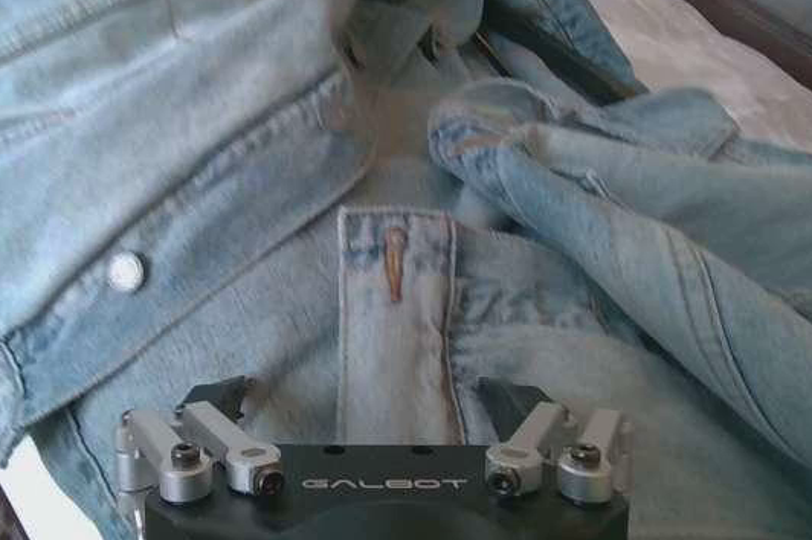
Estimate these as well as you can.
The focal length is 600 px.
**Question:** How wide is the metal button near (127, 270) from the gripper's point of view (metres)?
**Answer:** 0.016 m.

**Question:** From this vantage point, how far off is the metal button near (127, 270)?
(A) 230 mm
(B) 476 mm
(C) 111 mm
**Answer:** (A)

